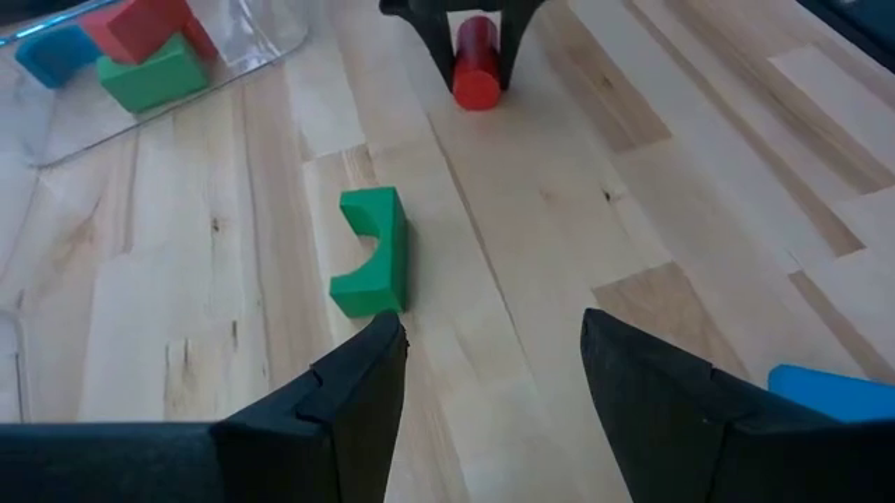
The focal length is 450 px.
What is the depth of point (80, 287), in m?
0.263
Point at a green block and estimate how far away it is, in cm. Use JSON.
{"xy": [160, 81], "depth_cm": 32.1}
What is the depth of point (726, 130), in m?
0.265
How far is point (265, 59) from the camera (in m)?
0.353
